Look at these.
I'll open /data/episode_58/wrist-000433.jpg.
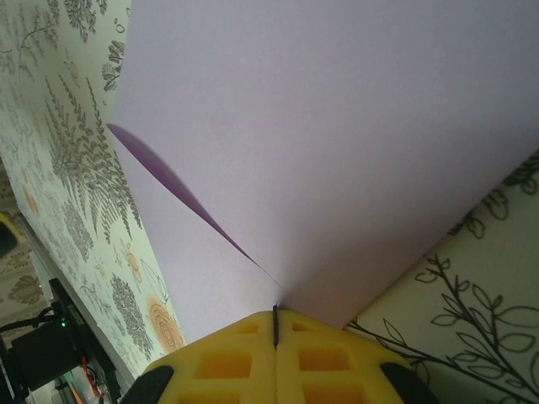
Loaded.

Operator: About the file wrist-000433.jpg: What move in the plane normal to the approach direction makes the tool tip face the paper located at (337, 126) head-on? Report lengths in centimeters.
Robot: Right 1.1 cm, then up 5.8 cm
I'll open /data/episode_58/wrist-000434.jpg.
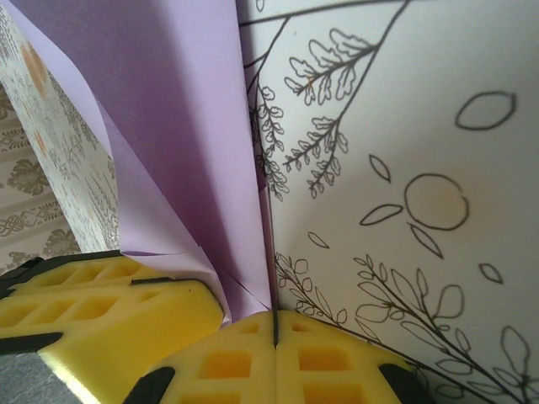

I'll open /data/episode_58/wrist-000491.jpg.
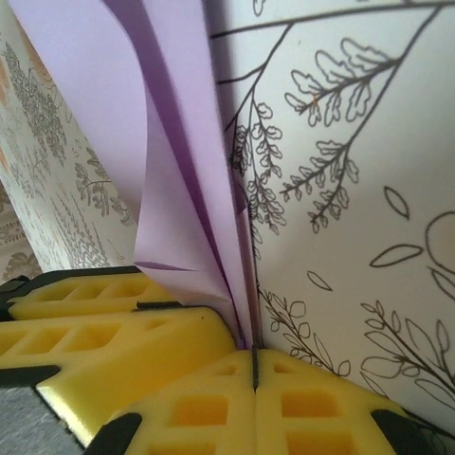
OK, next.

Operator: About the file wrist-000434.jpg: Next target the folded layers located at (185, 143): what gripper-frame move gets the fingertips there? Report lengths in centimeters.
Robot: Left 2.2 cm, then up 5.1 cm, then forward 0.9 cm
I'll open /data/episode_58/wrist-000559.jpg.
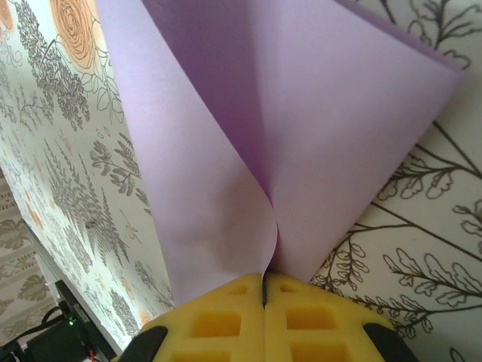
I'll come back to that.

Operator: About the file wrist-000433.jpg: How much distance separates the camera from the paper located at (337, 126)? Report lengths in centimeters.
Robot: 6.1 cm
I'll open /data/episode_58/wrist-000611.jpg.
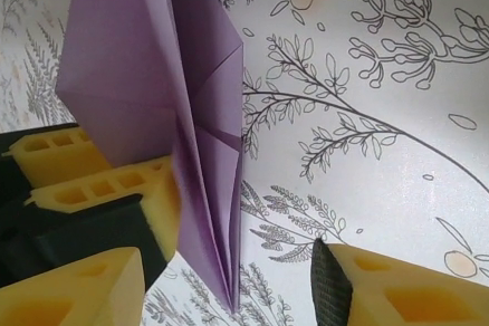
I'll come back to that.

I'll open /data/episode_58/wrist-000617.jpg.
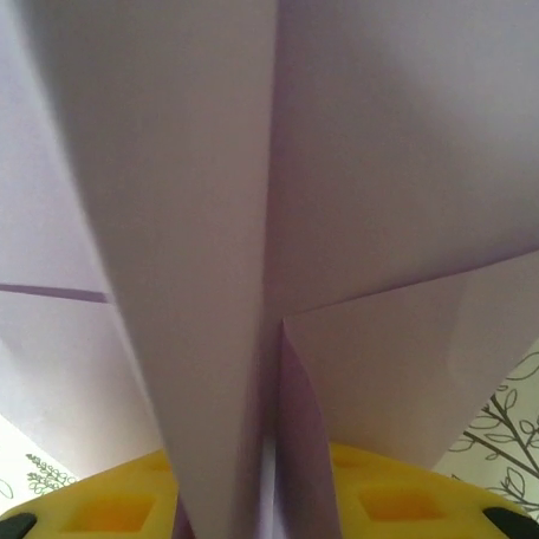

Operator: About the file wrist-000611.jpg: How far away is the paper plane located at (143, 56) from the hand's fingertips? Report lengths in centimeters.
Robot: 9.9 cm
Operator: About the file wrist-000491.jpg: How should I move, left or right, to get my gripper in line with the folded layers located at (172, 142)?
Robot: Left
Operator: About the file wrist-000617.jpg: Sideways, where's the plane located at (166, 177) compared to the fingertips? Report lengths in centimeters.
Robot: Left 1.4 cm
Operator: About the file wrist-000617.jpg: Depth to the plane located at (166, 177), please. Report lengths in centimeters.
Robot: 6.9 cm
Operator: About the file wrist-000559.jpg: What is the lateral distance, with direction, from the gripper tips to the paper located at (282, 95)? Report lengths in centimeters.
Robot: Right 0.3 cm
